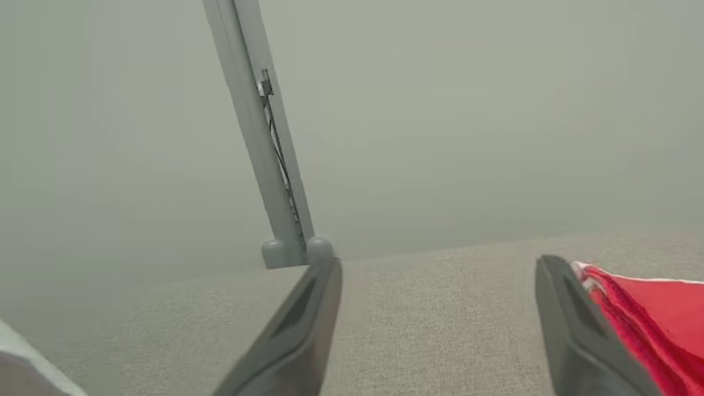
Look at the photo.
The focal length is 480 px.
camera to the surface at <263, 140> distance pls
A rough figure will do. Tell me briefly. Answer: 743 mm or so.
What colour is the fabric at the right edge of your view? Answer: Red with white edging
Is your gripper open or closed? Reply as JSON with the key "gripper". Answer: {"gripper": "open"}
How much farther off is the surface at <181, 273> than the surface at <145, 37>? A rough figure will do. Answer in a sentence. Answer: It's 141 mm farther away.
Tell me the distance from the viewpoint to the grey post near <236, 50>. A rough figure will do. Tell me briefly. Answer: Estimated at 696 mm.
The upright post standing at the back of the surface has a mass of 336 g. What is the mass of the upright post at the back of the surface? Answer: The upright post has a mass of 336 g.
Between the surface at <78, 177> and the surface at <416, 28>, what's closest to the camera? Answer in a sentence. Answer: The surface at <416, 28> is nearer.
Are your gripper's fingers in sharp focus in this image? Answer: No, the gripper's fingers look blurry.
